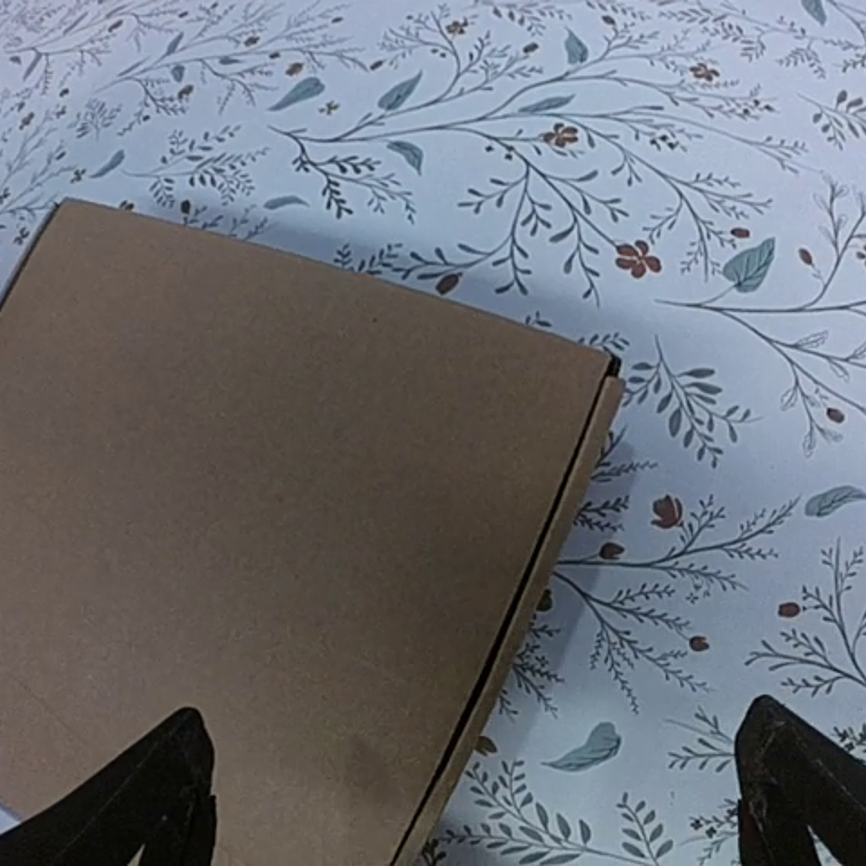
Am I, at my fingertips, closer than 64 millimeters to the cardboard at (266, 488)?
No.
